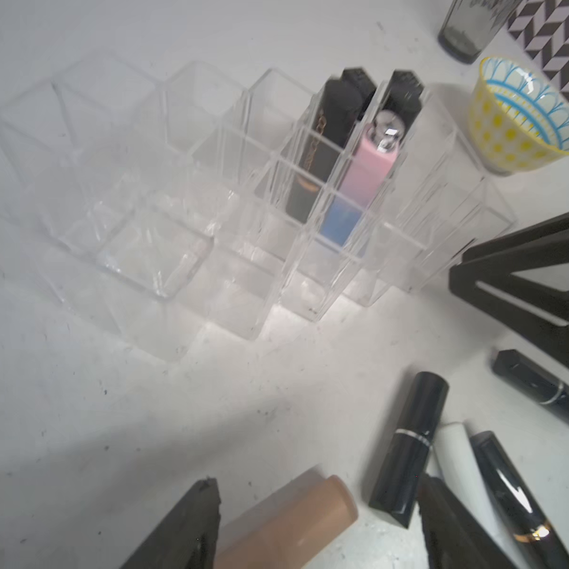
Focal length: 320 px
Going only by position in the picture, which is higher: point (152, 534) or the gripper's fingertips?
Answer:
the gripper's fingertips
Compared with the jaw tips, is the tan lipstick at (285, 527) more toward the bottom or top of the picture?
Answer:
bottom
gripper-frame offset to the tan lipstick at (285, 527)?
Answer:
left 10mm / down 53mm / forward 20mm
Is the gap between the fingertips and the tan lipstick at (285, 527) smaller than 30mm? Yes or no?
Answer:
no
